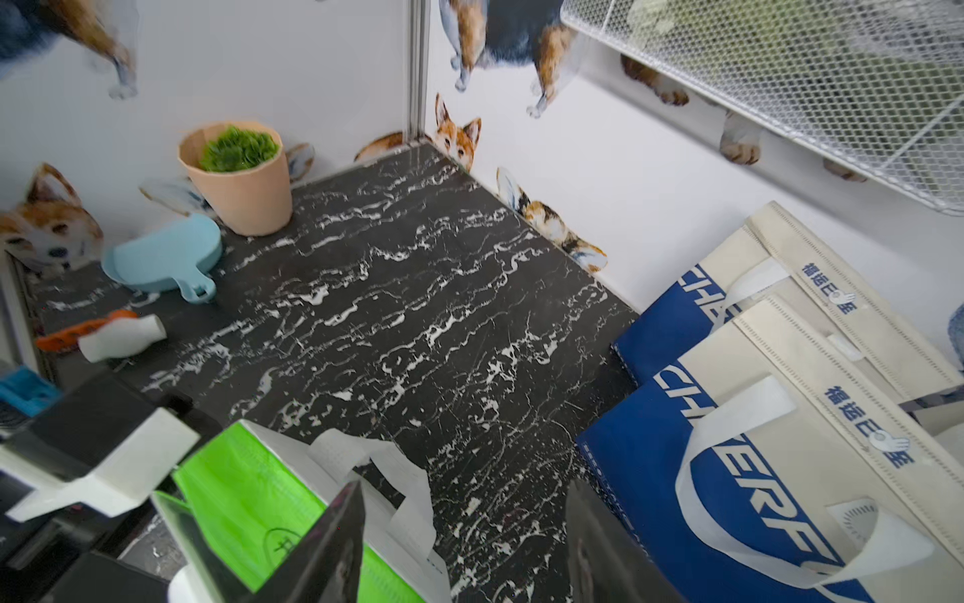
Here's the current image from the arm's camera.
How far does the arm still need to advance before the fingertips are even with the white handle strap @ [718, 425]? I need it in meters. 0.142 m.
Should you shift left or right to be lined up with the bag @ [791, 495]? Right.
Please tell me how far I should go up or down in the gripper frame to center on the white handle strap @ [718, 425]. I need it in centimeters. 11.4 cm down.
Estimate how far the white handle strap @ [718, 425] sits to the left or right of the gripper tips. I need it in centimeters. 20.0 cm right.
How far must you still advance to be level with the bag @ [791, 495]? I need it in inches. 4.2 in.
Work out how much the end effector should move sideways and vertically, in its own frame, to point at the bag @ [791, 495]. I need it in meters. 0.243 m right and 0.144 m down.
